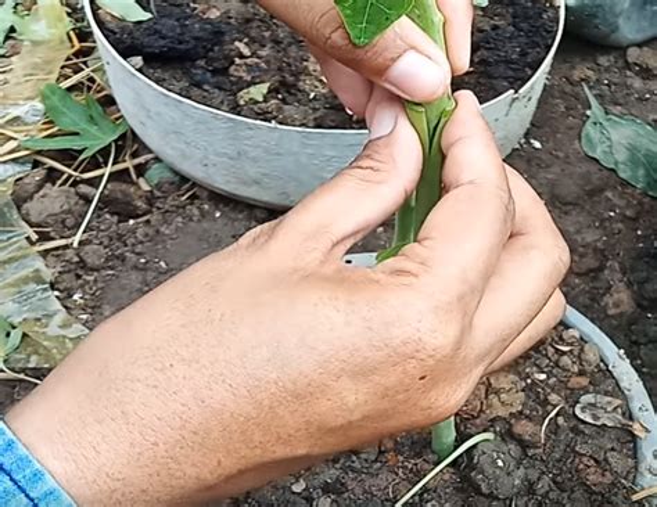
how long is the dried twig near (96, 197) actually, not in the image
No need to be exact. -> Roughly 61 mm at its longest.
Does a 70 mm opening suffice to grasp the fallen leaf near (76, 122) across its width? True or false? -> True.
To grasp the dried twig near (96, 197), what opening width is needed? No need to be exact. -> About 3 mm across.
What depth would a depth sensor at the camera report for the small rock near (53, 207)? No need to be exact. -> Looks like 1030 mm.
